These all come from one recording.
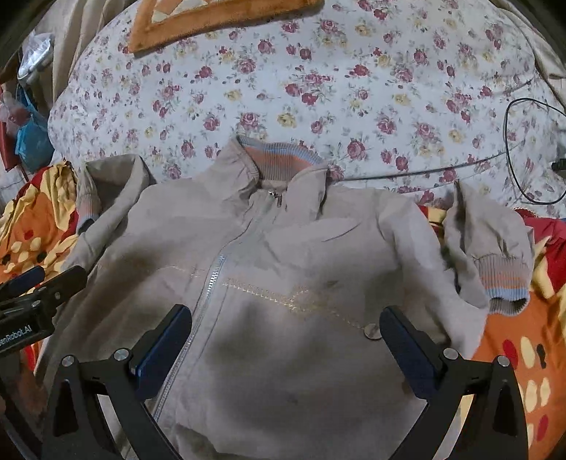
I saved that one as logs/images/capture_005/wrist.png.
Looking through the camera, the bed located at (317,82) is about twenty-eight centimetres away.
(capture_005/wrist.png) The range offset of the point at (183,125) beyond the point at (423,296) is nineteen centimetres.
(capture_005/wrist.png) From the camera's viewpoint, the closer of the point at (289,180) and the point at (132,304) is the point at (132,304).
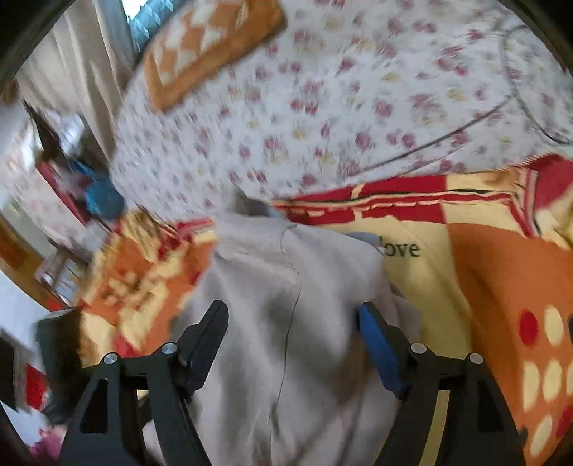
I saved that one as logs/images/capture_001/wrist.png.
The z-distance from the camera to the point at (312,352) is twelve centimetres.
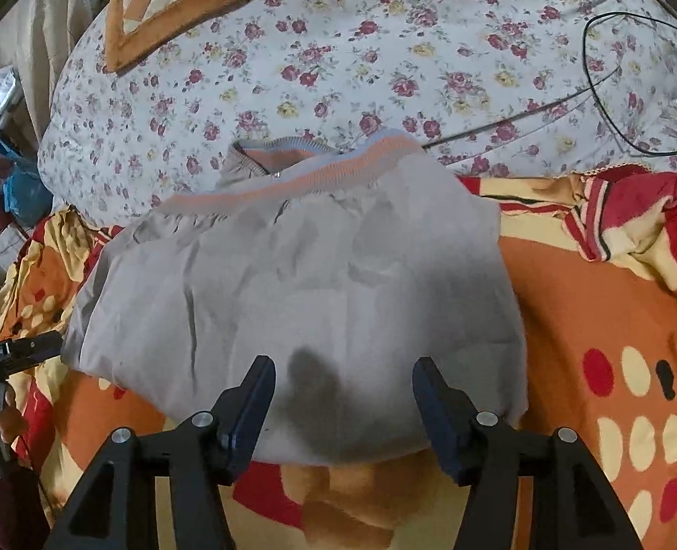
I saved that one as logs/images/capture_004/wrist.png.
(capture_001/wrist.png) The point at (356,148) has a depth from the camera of twenty-nine centimetres.
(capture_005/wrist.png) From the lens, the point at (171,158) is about thirty-four centimetres away.
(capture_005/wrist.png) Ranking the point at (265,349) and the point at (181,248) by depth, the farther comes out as the point at (181,248).
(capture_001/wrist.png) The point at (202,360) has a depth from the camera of eight centimetres.
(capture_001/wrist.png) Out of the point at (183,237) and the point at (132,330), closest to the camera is the point at (132,330).
